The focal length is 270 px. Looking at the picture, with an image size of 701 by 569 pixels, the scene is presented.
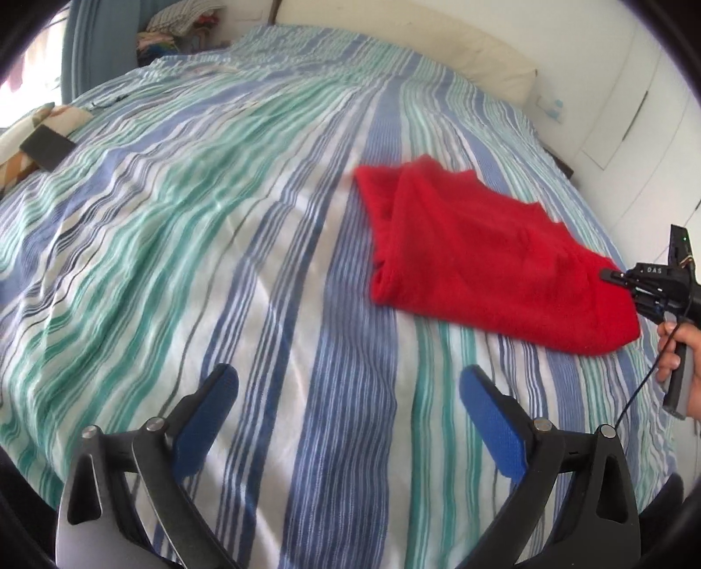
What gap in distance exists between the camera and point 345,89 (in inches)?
20.31

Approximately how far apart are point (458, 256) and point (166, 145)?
1.121 ft

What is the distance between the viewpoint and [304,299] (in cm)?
16.5

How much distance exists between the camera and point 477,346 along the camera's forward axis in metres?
0.174

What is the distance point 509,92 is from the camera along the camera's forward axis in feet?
3.419

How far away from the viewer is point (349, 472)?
11.1 centimetres

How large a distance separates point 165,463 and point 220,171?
9.64 inches

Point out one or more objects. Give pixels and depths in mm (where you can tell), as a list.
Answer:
- dark block [45, 146]
- striped bedspread [246, 228]: 186 mm
- small red knit sweater [473, 258]: 220 mm
- cream headboard cushion [460, 47]

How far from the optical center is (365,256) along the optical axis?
20.0 cm

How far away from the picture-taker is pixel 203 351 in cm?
13.0

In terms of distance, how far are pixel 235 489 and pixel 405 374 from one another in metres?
0.112

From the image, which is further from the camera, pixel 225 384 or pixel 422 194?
pixel 422 194

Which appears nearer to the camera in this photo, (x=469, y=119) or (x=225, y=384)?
(x=225, y=384)

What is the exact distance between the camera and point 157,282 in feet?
0.474

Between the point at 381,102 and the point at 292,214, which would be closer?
the point at 292,214

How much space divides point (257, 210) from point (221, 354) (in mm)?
120

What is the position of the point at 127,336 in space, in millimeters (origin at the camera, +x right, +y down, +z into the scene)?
(-130, 27, 120)

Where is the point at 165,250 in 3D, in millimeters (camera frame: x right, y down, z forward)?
(-127, -28, 157)
